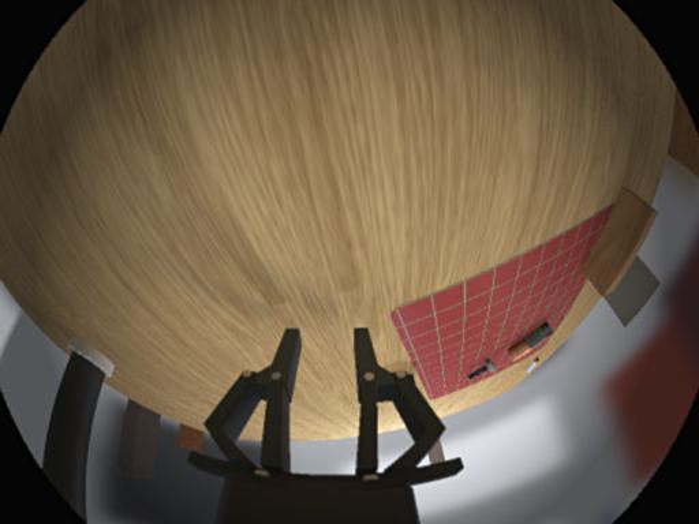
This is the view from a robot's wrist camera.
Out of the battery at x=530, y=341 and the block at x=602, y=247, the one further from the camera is the battery.
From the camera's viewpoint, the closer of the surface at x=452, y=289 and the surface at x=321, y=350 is the surface at x=452, y=289.
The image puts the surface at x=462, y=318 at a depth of 17.1 cm.
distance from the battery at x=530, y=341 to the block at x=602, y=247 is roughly 15.6 cm
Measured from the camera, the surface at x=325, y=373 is 20.6 cm away.
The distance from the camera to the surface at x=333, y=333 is 15.9 cm.
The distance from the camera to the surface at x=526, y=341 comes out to 23.4 cm.
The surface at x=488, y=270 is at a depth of 13.6 cm.
